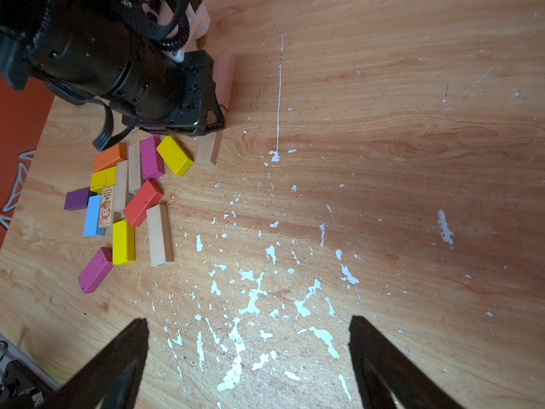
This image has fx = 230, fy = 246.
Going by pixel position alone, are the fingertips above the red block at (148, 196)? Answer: No.
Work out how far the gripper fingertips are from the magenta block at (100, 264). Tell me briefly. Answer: It measures 32.7 centimeters.
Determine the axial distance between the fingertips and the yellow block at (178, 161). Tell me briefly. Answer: Approx. 24.9 centimeters.
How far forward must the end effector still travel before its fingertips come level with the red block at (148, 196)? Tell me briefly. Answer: Still 23.3 centimeters.
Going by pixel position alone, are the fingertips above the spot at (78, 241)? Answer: No.
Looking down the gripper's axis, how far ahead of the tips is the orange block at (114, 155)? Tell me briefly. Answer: It's 30.7 centimeters.
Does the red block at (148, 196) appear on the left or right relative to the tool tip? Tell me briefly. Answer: Looks like left.
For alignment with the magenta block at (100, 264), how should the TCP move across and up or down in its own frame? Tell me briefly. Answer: It's 22.0 centimeters left and 14.2 centimeters down.
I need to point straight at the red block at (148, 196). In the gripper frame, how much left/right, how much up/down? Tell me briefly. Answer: Shift 14.8 centimeters left and 5.6 centimeters down.
